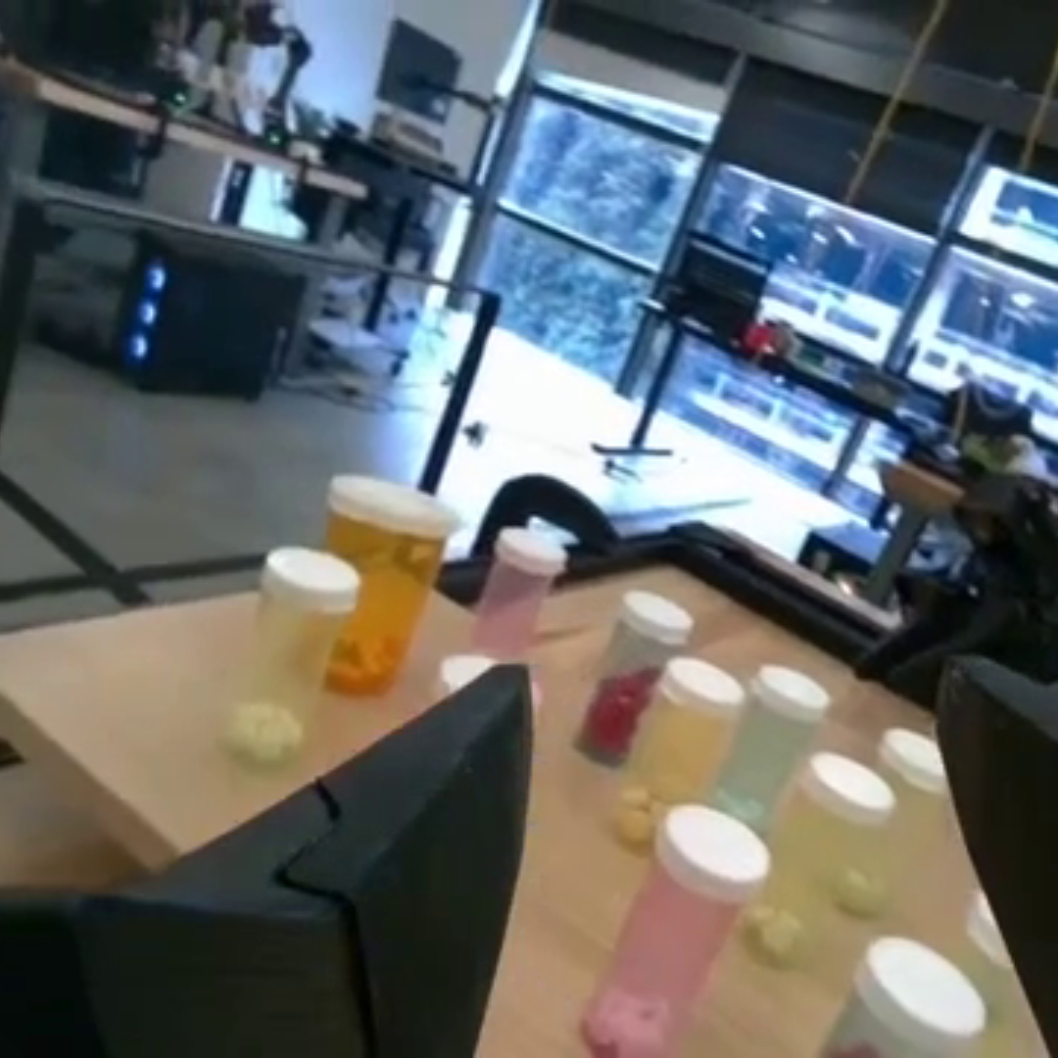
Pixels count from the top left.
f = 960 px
> If image x increased to the left instead, would the x of the white cap near (712, 853) minus the x of the small pink bottle near (530, 559) be negative or positive?
negative
> First claim: the white cap near (712, 853) is not nearer the camera than the small pink bottle near (530, 559). Second claim: the small pink bottle near (530, 559) is not nearer the camera than the white cap near (712, 853). Which is accurate, the first claim or the second claim?
the second claim
> On a slide of this picture viewed from its printed side, which way from the small pink bottle near (530, 559) is the white cap near (712, 853), left or right?
right
> Leaving out the nearer of the white cap near (712, 853) and the small pink bottle near (530, 559) to the camera, is the white cap near (712, 853) the one left?
no
